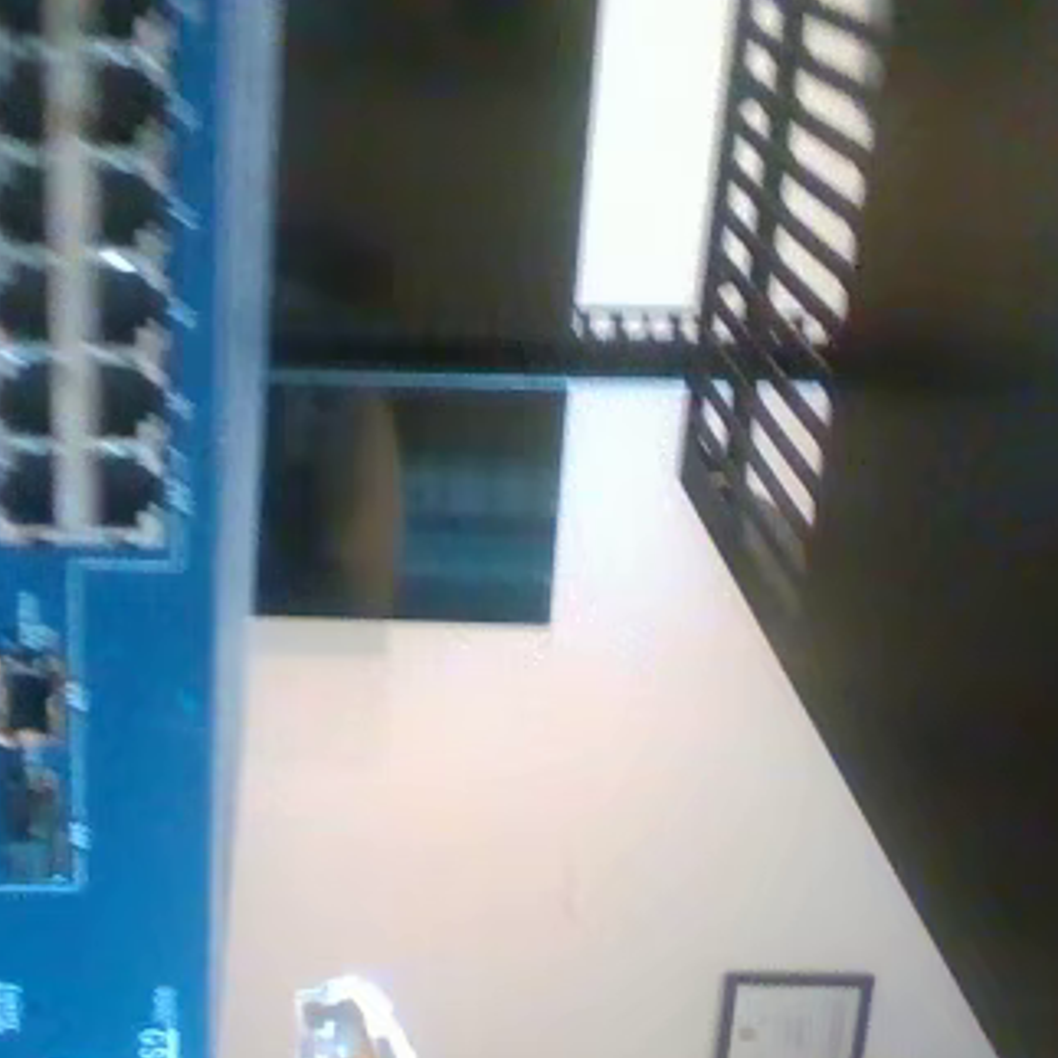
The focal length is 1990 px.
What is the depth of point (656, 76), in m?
2.421
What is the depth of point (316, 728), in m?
3.006
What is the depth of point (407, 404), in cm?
275.7
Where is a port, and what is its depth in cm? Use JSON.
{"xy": [24, 682], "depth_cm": 31.1}
